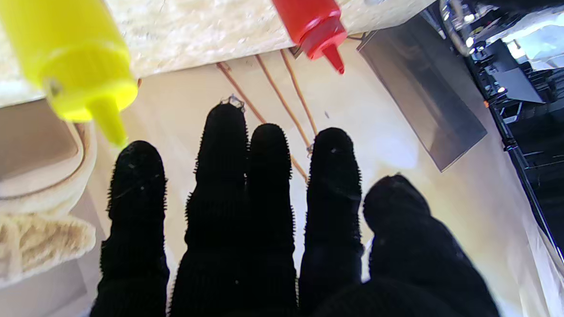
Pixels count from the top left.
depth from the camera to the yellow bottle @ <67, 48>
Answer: Roughly 10.4 centimetres from the viewpoint.
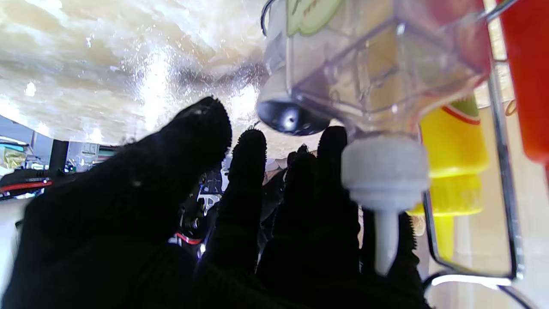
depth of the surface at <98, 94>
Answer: Roughly 33.3 centimetres from the viewpoint.
